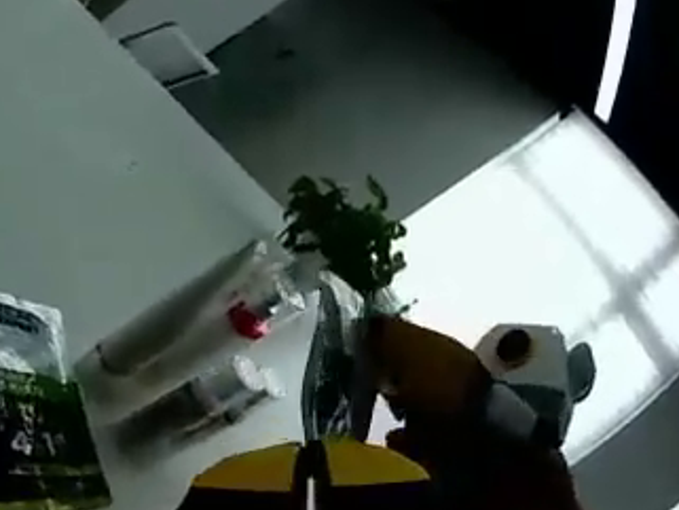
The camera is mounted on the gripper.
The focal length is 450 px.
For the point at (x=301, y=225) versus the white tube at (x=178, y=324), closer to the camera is the white tube at (x=178, y=324).
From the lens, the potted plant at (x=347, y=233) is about 108.9 cm away.
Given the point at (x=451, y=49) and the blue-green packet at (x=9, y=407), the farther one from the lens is the point at (x=451, y=49).
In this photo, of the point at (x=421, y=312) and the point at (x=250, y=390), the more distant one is the point at (x=421, y=312).
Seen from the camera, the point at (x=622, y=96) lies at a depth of 234.4 cm.
